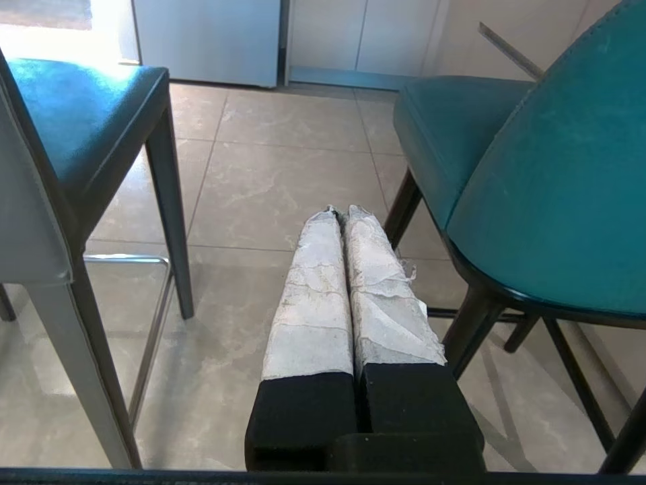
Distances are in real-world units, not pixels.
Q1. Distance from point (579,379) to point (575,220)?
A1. My estimate is 0.576 m.

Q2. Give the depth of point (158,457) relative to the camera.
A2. It's roughly 0.760 m from the lens.

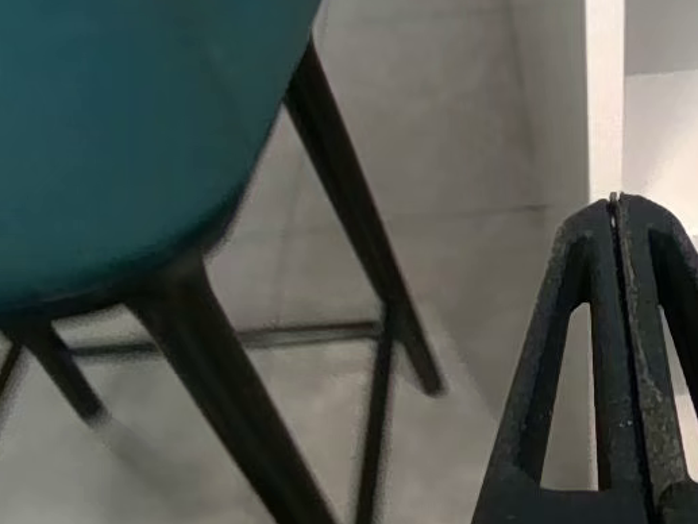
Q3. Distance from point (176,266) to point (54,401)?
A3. My estimate is 0.767 m.

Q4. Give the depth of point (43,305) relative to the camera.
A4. It's roughly 0.410 m from the lens.

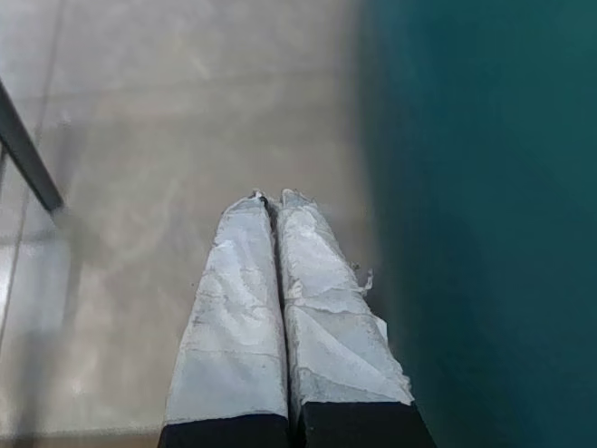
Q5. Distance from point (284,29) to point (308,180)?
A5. My estimate is 0.372 m.

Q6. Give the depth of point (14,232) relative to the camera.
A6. It's roughly 0.860 m from the lens.

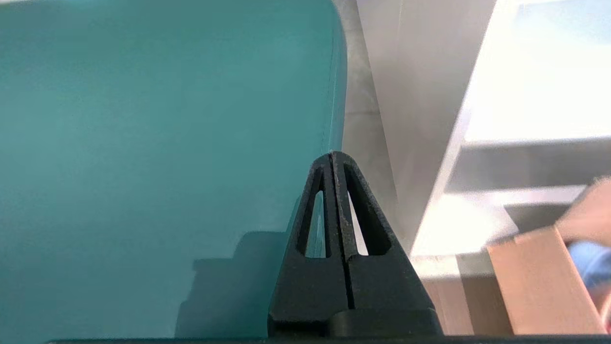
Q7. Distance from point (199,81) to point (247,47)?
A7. My estimate is 0.048 m.

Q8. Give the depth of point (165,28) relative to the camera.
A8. It's roughly 0.275 m from the lens.

